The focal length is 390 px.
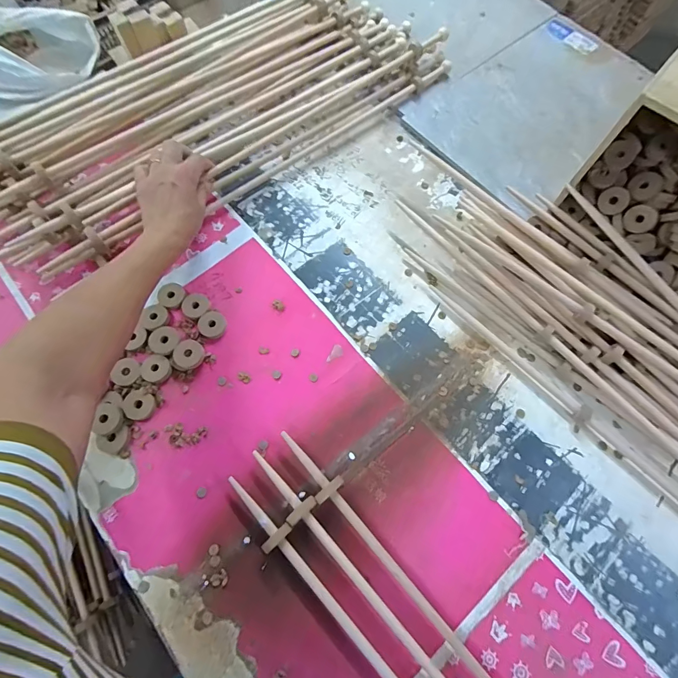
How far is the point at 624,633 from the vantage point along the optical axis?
15.54 inches

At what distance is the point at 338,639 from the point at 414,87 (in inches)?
29.95

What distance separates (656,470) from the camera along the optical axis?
0.454 m

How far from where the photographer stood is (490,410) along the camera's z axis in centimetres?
47.8

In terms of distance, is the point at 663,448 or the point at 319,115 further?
the point at 319,115

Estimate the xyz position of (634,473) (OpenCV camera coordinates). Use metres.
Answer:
(0.341, 0.155, 0.452)

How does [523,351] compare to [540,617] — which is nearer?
[540,617]

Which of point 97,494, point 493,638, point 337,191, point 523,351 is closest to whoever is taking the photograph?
point 493,638

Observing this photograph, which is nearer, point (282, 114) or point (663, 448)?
point (663, 448)

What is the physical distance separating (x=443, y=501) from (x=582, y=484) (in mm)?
163

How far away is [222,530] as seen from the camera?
16.73 inches

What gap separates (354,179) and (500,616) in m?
0.582

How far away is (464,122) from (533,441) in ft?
1.634

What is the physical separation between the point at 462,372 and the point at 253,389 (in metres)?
0.262

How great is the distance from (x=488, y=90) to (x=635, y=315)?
1.431 ft

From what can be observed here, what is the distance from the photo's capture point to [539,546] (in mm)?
422

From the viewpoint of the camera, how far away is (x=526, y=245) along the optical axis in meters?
0.531

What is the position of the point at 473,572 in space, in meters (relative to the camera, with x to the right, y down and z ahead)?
(0.142, 0.247, 0.413)

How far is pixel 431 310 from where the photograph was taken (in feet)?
1.723

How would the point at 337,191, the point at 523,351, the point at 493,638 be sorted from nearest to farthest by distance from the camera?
the point at 493,638 → the point at 523,351 → the point at 337,191

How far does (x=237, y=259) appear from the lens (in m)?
0.541

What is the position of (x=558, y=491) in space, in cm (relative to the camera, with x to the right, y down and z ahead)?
(25.0, 17.4, 44.5)

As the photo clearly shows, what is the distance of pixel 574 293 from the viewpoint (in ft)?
1.596
